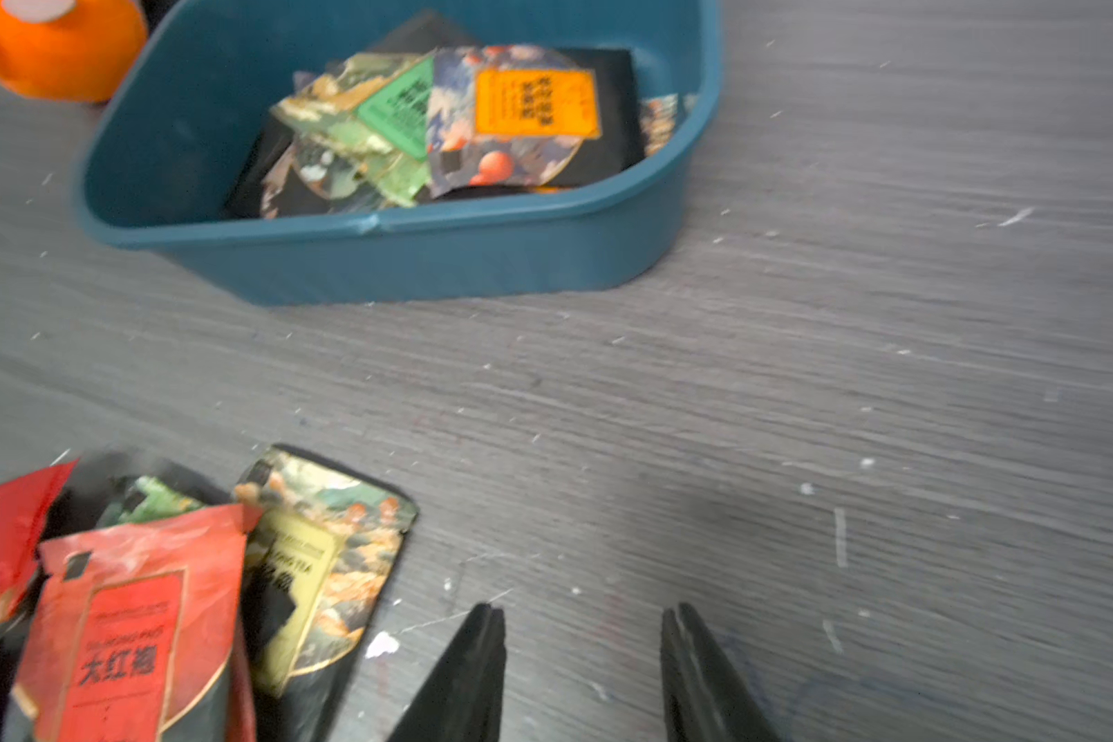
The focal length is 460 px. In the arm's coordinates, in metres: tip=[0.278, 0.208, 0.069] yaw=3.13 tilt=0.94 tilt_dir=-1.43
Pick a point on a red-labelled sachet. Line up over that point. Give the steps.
Red-labelled sachet: pixel (123, 631)
Where the gripper would land: (635, 618)
Offset right in the picture ≈ -0.157 m
Offset up in the picture ≈ -0.005 m
Picture right, in the arm's axes = (cos(yaw), sin(yaw)) = (cos(3.13), sin(3.13)) = (-1.000, 0.012)
Picture up, in the arm's axes = (-sin(yaw), cos(yaw)) = (-0.012, -1.000)
Move = offset right * picture right + offset up * picture up = -0.157 * (-1.000, 0.012) + (-0.005) * (-0.012, -1.000) = (0.157, 0.003) m
New position = tip + move = (0.278, 0.208) + (0.157, 0.003) = (0.435, 0.211) m
Distance to move = sqrt(0.157^2 + 0.003^2) = 0.157 m
Already lined up (within 0.02 m)? 0.157 >= 0.02, so no
